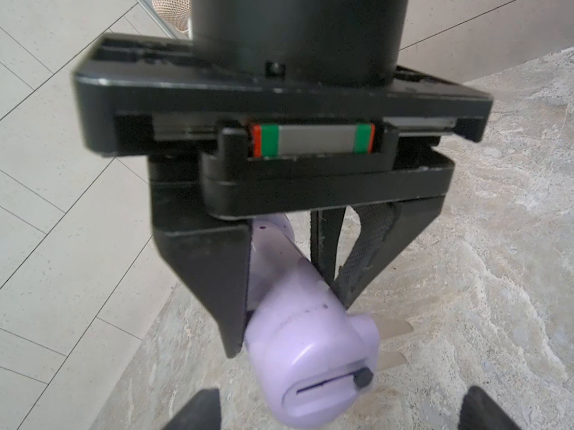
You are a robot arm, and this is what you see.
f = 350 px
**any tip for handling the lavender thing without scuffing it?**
Keep light, steady pressure on its body and lower it slowly so the glossy shell doesn't knock the hard surface.

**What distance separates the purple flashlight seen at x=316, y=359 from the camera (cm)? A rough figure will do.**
11 centimeters.

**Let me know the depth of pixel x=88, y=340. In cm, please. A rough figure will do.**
59 centimeters.

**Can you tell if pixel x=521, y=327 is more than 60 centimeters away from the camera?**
No.

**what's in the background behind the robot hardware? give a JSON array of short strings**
["mottled stone-look surface", "pale panels with dark seams", "beige woven-looking item"]

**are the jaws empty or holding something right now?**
holding something

